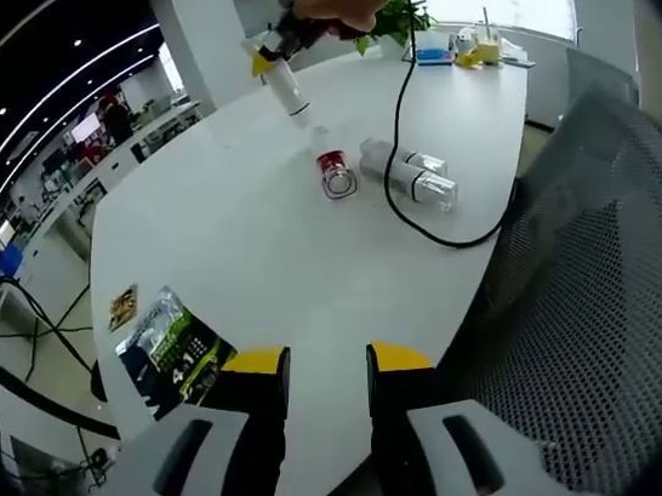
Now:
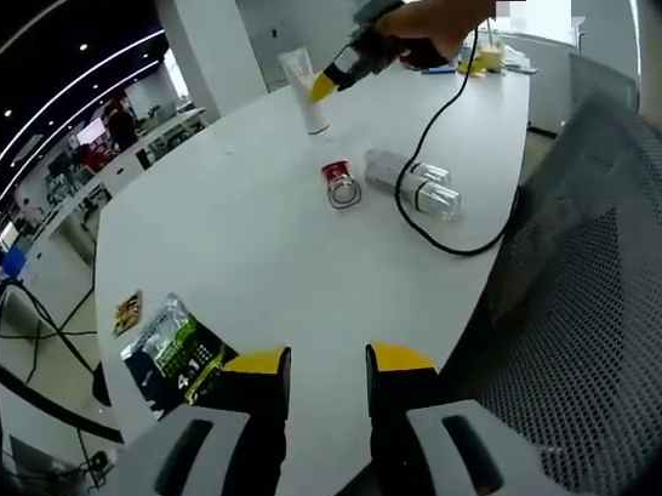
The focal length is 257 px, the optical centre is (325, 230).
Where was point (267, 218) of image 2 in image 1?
[261, 210]
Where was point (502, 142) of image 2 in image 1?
[499, 134]
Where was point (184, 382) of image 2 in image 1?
[179, 377]
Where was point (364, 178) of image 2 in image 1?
[359, 168]
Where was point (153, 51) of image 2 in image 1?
[148, 45]
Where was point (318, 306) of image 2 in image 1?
[313, 297]
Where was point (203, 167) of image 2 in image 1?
[197, 160]
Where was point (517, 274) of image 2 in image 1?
[515, 266]
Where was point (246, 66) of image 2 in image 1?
[241, 58]
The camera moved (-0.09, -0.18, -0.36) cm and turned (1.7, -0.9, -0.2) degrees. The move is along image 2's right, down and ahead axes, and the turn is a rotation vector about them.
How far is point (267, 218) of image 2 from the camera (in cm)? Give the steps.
Match in image 1: (261, 210)
Lens distortion: small
With the camera's turn undone = (261, 210) rotated by (-1.7, 0.9, 0.2) degrees = (265, 218)
Disparity in x = 265 - 267 = -2 px, too small to triangulate
Depth ≈ 33.5 cm
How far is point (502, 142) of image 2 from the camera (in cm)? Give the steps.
Match in image 1: (499, 134)
Lens distortion: too large to triangulate
Depth ≈ 32.7 cm
